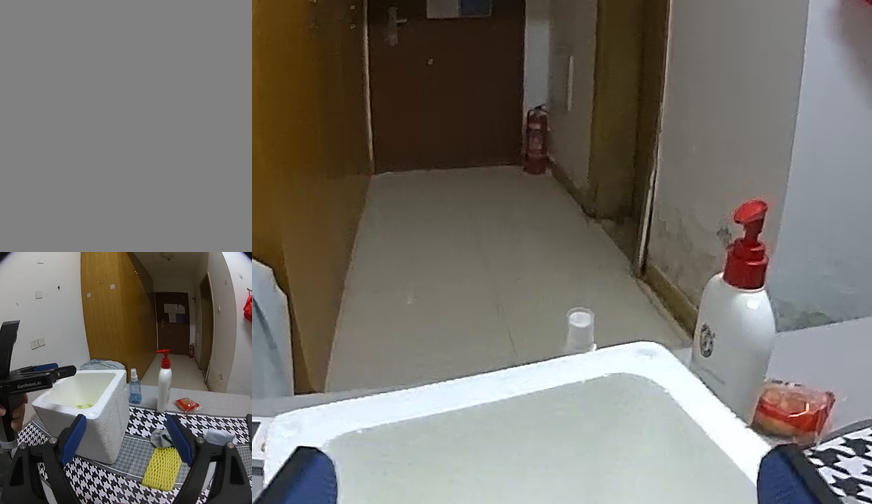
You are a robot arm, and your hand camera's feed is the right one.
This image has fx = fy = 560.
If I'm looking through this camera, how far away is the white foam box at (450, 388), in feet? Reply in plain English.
Its depth is about 0.7 feet.

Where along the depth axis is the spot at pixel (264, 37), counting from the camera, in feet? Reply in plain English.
Close to 3.6 feet.

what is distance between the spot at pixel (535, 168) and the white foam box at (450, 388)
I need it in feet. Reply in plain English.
Around 11.6 feet.

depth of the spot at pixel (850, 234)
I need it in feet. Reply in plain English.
I'd say 4.9 feet.

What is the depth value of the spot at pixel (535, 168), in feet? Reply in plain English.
It's 12.2 feet away.

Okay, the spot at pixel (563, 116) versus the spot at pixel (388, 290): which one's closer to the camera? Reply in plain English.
The nearer one is the spot at pixel (388, 290).

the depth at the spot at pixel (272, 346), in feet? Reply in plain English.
Estimated at 3.8 feet.

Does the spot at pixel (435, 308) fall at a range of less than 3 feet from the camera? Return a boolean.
False

